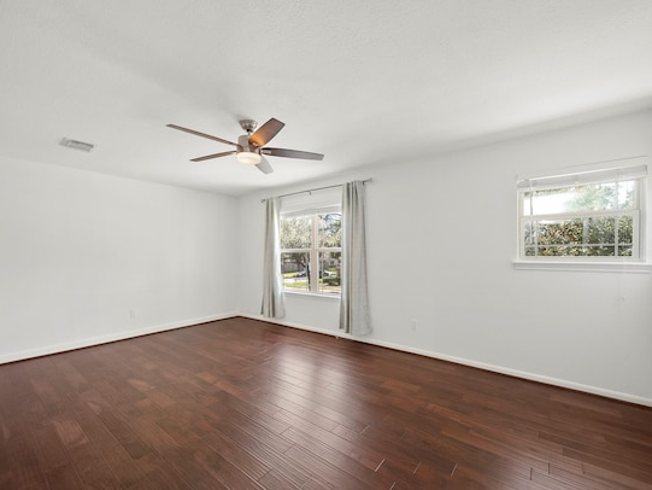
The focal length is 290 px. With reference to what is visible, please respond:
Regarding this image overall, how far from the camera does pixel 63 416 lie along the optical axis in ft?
7.53

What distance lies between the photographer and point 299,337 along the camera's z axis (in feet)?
14.7

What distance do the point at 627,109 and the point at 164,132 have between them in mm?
4056

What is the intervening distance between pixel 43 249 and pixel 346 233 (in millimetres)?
3988

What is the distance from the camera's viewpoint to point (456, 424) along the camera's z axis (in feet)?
7.08

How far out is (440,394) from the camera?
2.63m

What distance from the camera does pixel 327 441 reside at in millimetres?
1975

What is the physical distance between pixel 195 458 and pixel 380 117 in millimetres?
2875

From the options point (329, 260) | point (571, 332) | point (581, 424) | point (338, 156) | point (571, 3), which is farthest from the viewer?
point (329, 260)

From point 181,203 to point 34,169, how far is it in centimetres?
190

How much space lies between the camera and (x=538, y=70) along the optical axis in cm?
191

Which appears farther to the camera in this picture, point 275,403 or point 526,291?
point 526,291

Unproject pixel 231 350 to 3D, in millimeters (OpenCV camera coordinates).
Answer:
(-1248, 1399, 3849)

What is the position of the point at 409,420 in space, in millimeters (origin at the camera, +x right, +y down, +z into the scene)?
(627, 1328, 2206)

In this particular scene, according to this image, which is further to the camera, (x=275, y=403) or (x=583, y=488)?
(x=275, y=403)

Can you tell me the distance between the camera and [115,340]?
4291mm

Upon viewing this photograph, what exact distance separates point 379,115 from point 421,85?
504mm

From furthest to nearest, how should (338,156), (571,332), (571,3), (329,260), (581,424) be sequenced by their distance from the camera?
(329,260) > (338,156) > (571,332) > (581,424) > (571,3)

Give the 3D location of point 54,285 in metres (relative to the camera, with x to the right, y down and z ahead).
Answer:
(-3.58, 0.54, 3.82)

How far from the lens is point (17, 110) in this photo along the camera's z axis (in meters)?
2.35

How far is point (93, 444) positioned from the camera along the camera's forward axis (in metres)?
1.96

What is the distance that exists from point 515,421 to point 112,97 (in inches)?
152

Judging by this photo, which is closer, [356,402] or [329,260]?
[356,402]
